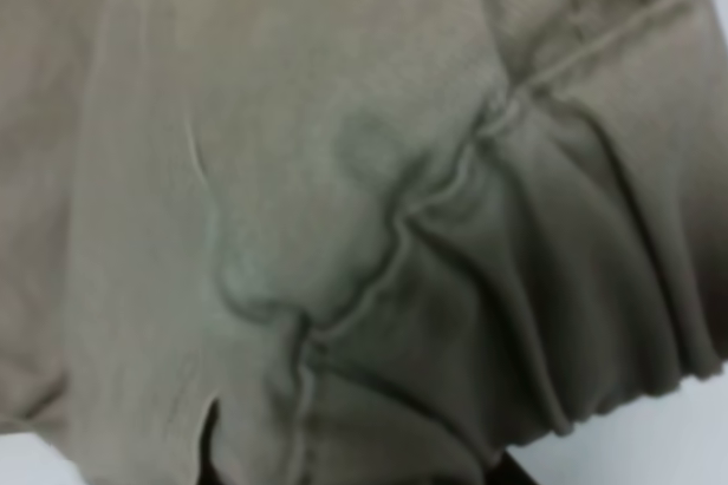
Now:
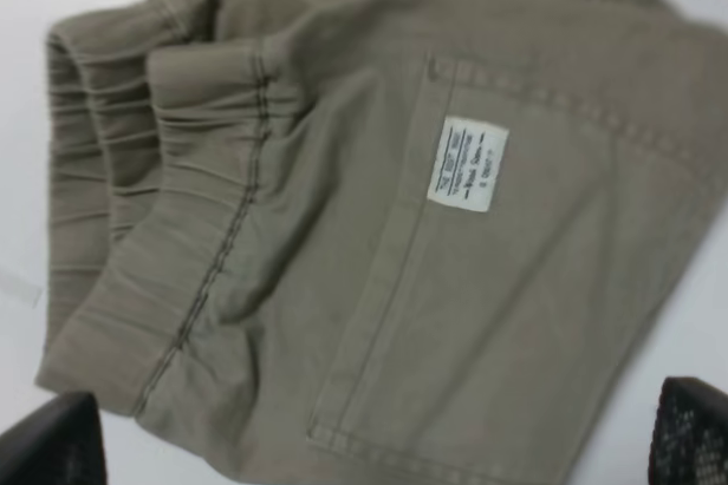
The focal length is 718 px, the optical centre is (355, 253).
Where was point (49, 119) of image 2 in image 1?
out of view
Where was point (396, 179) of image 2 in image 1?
out of view
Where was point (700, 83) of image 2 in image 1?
out of view
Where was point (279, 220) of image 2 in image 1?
out of view
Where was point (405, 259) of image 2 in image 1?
out of view
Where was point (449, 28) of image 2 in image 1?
out of view
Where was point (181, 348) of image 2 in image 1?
out of view
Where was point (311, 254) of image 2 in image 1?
out of view
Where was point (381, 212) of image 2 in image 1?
out of view
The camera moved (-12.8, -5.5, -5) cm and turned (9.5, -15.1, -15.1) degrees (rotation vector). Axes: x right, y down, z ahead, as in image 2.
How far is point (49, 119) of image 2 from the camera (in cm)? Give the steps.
Same point in image 1: out of view, so can't triangulate
Depth ≈ 33.3 cm
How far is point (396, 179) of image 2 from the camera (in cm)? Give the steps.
Same point in image 1: out of view, so can't triangulate
Depth ≈ 32.7 cm
